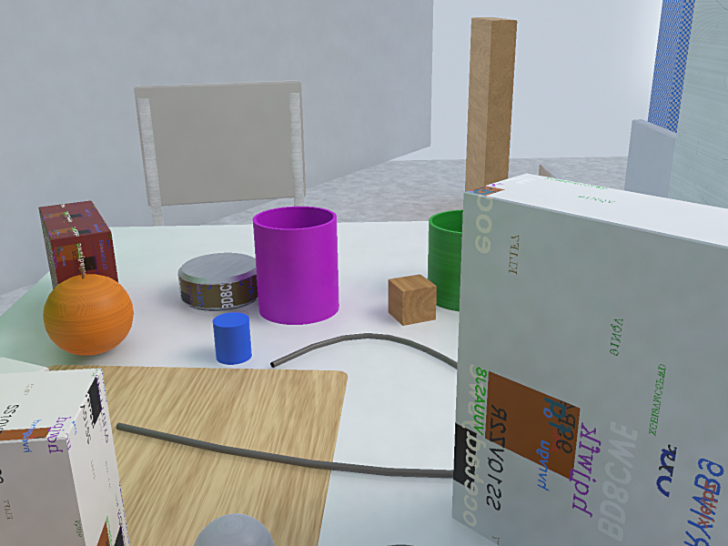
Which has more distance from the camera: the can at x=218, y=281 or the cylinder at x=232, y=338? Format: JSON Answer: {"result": "can"}
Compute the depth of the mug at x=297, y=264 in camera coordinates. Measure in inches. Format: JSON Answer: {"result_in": 26.2}
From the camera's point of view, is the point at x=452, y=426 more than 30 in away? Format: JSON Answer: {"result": false}
